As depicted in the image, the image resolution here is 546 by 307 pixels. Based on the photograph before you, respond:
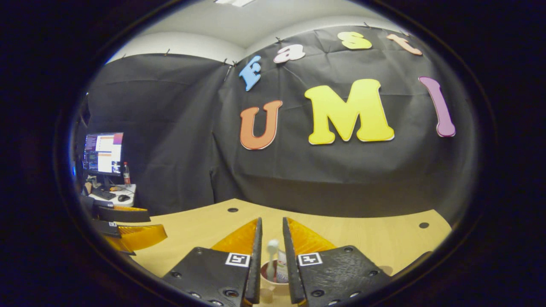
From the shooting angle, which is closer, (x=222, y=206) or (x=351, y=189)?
(x=351, y=189)

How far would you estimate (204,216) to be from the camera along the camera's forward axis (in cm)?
51.6

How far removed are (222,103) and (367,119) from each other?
1.051m

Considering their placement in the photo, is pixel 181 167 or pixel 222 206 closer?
pixel 222 206

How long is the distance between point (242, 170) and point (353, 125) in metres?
0.637

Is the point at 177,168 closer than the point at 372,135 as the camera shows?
No

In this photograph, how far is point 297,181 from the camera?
22.16 inches

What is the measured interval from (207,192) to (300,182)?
79.5 centimetres

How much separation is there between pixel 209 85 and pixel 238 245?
1.385 meters

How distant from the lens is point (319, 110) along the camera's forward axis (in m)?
0.546

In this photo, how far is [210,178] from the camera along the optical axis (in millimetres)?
1011

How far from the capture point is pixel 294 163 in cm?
58.6

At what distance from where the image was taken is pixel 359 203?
1.375ft

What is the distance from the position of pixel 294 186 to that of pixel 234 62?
1.479 m

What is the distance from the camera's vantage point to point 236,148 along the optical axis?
0.855 metres

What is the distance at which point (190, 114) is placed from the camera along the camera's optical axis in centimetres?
91.7

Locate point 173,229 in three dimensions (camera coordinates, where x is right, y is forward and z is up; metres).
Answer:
(-0.402, 0.355, -0.326)

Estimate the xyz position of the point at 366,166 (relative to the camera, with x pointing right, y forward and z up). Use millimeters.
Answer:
(331, 408, -37)

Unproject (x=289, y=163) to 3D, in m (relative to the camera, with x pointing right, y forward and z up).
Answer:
(0.068, 0.601, -0.033)

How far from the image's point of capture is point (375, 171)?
15.22 inches

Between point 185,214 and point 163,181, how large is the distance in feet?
1.311

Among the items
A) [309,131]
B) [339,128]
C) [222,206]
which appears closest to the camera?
[339,128]

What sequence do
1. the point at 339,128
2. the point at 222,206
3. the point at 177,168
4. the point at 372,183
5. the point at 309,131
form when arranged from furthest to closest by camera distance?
the point at 177,168 > the point at 222,206 > the point at 309,131 > the point at 339,128 > the point at 372,183
